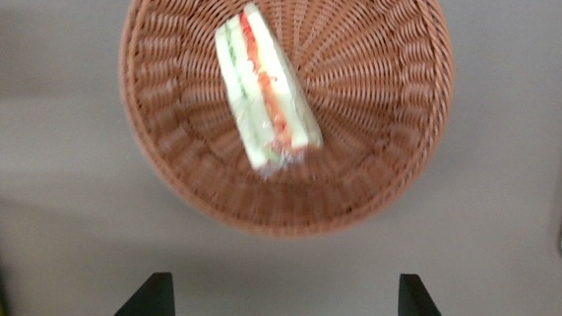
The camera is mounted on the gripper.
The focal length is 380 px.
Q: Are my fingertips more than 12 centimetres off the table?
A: yep
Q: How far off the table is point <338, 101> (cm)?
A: It's 1.6 centimetres up.
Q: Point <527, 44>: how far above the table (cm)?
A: It's 0.0 centimetres up.
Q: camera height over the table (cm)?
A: The camera is at 39.3 centimetres.
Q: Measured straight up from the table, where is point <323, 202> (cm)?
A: Its height is 3.2 centimetres.
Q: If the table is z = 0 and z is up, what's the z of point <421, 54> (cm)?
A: It's 4.0 centimetres up.
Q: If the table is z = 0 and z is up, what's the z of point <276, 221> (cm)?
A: Its height is 4.7 centimetres.
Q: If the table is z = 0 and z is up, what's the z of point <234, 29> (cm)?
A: Its height is 5.2 centimetres.
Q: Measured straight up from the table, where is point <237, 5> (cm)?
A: It's 1.5 centimetres up.
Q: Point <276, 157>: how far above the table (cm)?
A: Its height is 12.8 centimetres.
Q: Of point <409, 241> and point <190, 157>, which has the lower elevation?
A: Point <409, 241> is lower.
